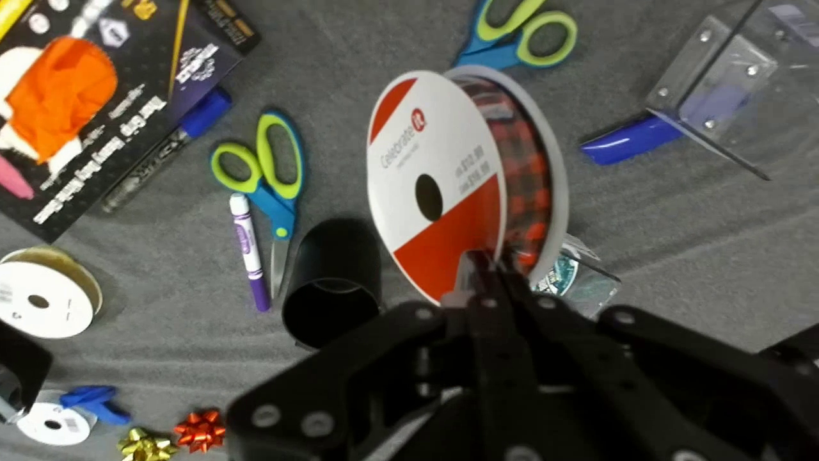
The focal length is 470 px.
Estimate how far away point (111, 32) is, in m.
0.31
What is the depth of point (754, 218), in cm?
48.7
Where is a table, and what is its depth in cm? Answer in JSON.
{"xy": [691, 257], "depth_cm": 51.2}
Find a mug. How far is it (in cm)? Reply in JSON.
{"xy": [336, 257], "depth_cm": 41.2}
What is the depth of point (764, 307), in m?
0.56
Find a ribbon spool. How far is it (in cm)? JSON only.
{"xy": [436, 173], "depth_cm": 18.5}
